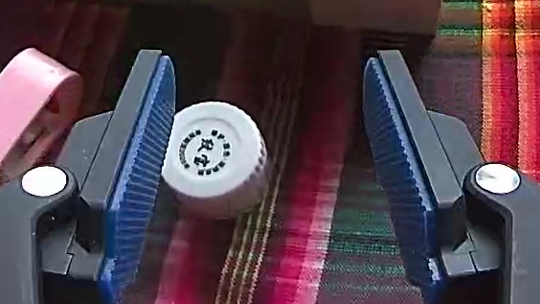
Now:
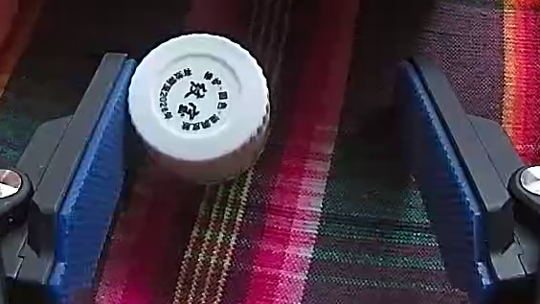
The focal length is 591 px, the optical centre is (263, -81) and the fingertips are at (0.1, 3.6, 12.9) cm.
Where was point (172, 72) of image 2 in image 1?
[187, 133]
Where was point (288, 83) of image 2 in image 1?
[299, 135]
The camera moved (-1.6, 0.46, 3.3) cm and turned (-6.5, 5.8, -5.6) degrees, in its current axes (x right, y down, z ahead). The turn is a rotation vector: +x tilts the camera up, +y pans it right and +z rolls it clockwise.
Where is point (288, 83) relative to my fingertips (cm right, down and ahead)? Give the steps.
Same point in image 1: (299, 135)
Lens distortion: small
With the camera's turn undone = (299, 135) rotated by (6.5, -5.8, 5.6) degrees = (222, 61)
Parallax in x = 222 − 288 = -66 px
Pixels from centre = 222 − 263 = -41 px
Depth = (focal length × move right − pixels from centre × move ahead) / parallax = (591 × (-1.6) − (-41) × 3.3) / (-66) = (-945.6 − (-135.3)) / (-66) = -810.3 / (-66) = 12.3 cm
Right of the camera = (x − centre x) × depth / focal length = (288 − 263) × 12.3 / 591 = 0.5 cm
Down from the camera = (y − centre y) × depth / focal length = (83 − (-81)) × 12.3 / 591 = 3.4 cm
Offset = (right, down, depth) − fingertips = (0.5, 3.4, 12.3) − (0.1, 3.6, 12.9) = (0.4, -0.2, -0.6) cm
Would the fingertips close on that exact spot? yes
